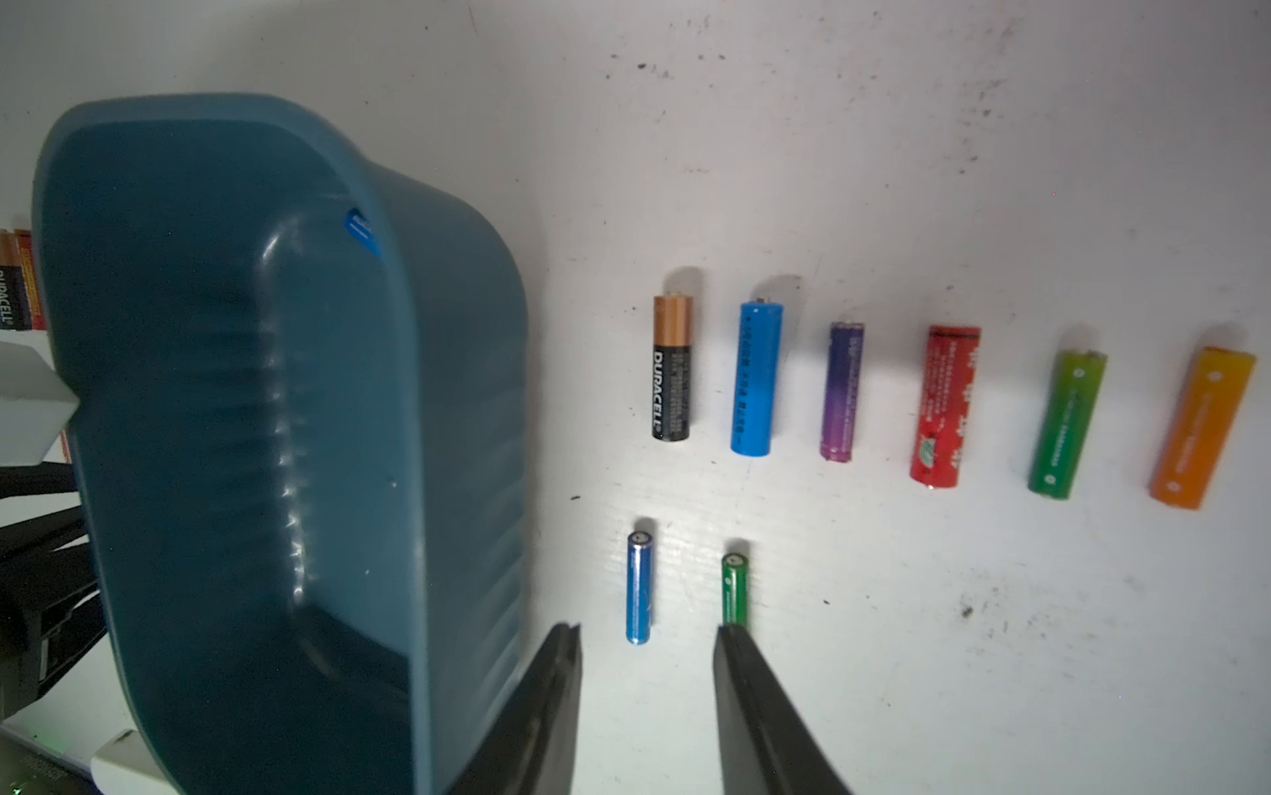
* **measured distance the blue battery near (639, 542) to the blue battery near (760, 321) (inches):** 3.6
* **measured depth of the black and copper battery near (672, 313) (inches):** 5.9
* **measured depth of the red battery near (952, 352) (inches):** 5.2
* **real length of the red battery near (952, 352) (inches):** 1.8
